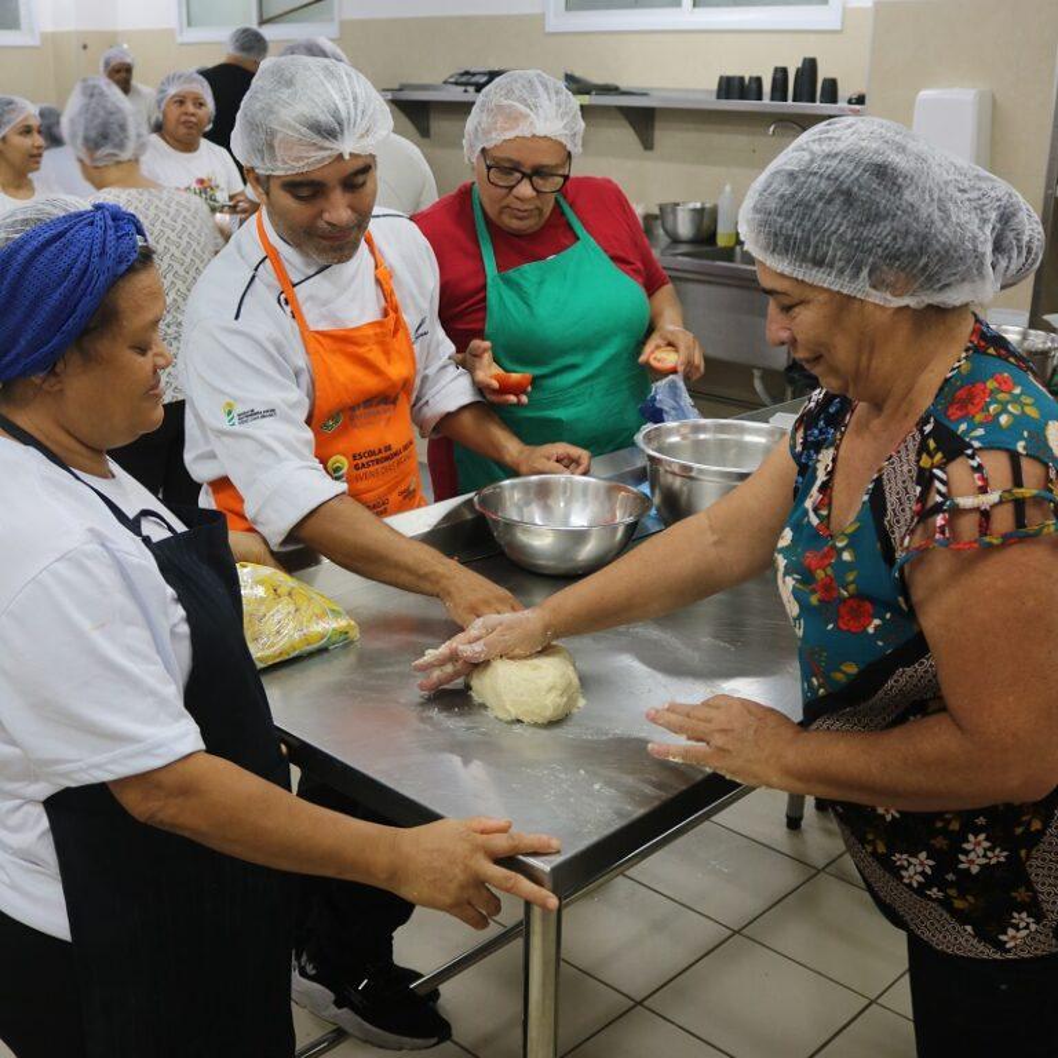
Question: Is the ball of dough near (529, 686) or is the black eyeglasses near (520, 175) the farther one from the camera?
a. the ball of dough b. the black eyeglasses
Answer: b.

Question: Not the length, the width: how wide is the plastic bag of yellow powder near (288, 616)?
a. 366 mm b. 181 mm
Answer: b.

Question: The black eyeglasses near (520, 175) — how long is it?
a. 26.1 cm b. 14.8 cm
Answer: b.

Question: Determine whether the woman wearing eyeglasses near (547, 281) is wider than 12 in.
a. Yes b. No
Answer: a.

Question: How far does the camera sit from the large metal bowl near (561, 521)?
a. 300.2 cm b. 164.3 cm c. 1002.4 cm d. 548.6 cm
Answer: a.

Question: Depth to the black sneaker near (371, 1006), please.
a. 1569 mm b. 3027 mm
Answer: b.

